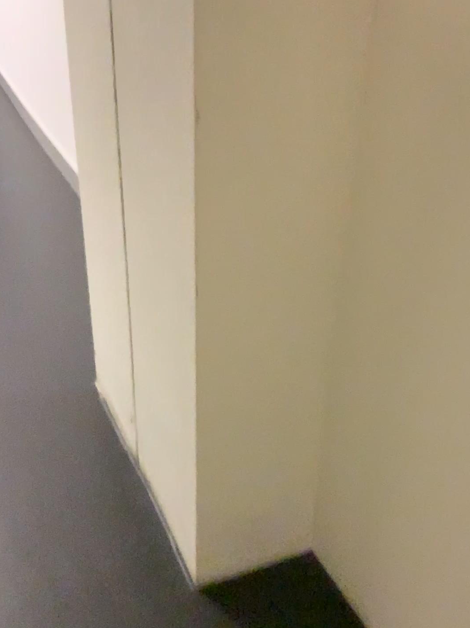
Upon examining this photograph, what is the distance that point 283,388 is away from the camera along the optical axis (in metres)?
0.89

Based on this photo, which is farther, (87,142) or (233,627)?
(87,142)

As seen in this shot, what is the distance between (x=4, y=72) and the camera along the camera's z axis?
149 inches

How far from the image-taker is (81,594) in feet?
3.24

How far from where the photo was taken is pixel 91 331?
152cm

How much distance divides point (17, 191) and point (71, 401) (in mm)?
1337

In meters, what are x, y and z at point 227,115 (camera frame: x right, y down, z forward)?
(-0.01, -0.19, 0.70)

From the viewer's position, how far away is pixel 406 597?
2.72 feet

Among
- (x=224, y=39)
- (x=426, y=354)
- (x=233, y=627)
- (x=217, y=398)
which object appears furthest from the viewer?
(x=233, y=627)

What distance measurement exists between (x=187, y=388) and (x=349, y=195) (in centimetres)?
30

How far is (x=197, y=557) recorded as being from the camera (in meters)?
0.96

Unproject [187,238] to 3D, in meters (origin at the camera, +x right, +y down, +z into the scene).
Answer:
(-0.05, -0.08, 0.77)

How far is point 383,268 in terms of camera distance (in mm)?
768

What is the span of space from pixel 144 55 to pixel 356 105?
241 mm

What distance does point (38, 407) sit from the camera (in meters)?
1.39

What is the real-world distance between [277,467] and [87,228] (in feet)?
1.73

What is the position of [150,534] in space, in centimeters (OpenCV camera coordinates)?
(-13, 34, 108)

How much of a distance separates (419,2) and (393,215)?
0.20m

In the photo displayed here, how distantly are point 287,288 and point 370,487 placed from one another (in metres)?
0.27

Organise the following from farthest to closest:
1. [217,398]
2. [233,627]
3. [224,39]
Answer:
[233,627] → [217,398] → [224,39]

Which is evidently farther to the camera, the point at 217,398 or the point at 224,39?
the point at 217,398

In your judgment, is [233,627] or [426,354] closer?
[426,354]

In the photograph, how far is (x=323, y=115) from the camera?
0.74 m
